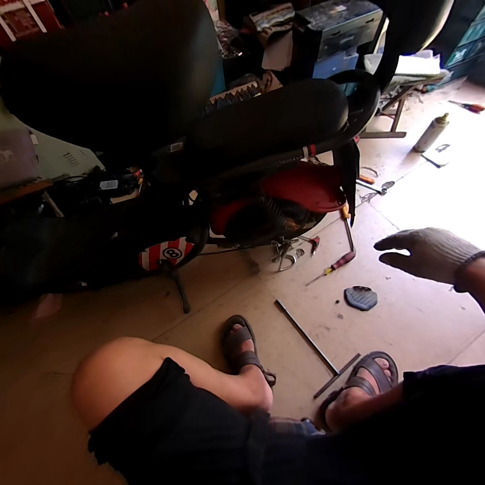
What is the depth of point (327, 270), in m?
0.84
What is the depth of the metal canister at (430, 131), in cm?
102.5
